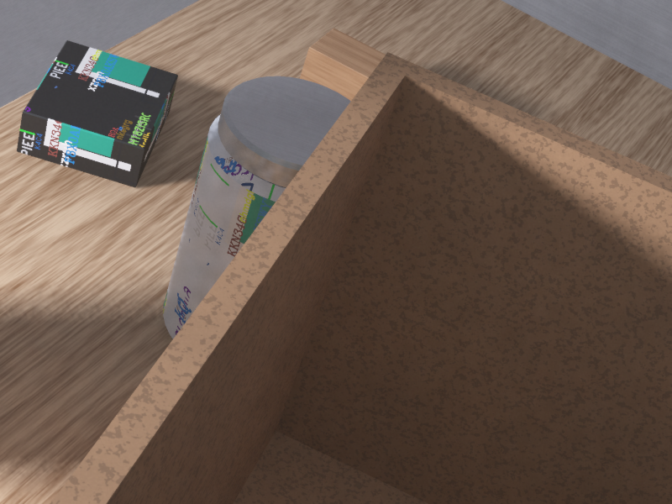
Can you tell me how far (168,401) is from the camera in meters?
0.36

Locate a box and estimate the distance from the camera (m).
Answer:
(97, 113), 0.775 m

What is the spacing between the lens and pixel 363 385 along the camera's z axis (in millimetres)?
624

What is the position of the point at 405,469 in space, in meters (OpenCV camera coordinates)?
(0.034, 0.107, 0.644)

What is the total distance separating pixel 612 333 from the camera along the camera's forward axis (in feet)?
1.84

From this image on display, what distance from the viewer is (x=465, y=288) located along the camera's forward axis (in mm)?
573

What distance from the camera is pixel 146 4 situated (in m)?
2.56

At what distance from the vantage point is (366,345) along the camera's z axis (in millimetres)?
610

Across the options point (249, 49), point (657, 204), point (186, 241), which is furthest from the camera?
point (249, 49)

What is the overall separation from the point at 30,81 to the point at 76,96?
1539mm

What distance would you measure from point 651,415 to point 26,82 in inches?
72.63

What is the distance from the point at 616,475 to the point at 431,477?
0.09m

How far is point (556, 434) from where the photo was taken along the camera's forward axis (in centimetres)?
60.0

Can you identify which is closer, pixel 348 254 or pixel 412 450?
pixel 348 254

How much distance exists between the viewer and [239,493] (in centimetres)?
62.4

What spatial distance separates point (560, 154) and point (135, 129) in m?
0.33

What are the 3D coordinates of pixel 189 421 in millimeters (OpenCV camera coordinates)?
(-44, 51, 394)
